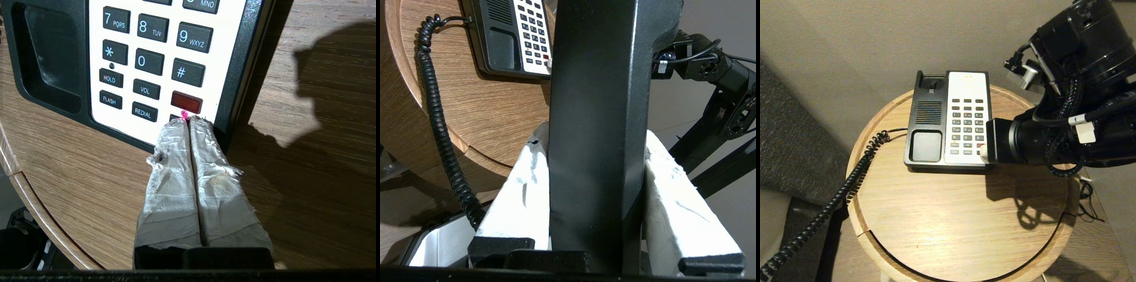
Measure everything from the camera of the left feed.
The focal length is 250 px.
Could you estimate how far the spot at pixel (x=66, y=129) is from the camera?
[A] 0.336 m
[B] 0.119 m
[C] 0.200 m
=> [C] 0.200 m
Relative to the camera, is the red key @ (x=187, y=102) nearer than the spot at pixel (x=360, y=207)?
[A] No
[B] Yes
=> [B] Yes
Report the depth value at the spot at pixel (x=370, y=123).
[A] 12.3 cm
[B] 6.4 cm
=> [A] 12.3 cm
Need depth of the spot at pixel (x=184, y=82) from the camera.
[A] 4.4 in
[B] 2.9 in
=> [A] 4.4 in
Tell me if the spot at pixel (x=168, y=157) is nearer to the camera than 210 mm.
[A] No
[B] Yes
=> [B] Yes
